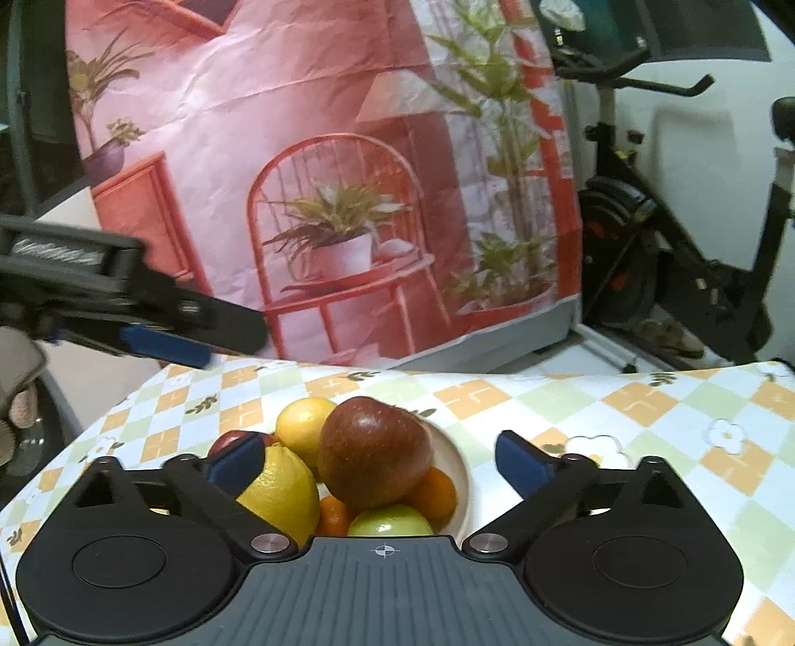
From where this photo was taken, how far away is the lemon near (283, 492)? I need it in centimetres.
18.0 centimetres
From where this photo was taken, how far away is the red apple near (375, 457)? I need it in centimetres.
17.4 centimetres
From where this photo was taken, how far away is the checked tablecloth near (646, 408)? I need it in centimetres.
24.6 centimetres
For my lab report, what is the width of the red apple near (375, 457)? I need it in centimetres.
6.0 centimetres
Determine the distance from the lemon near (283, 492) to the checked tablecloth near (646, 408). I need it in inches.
11.0 inches
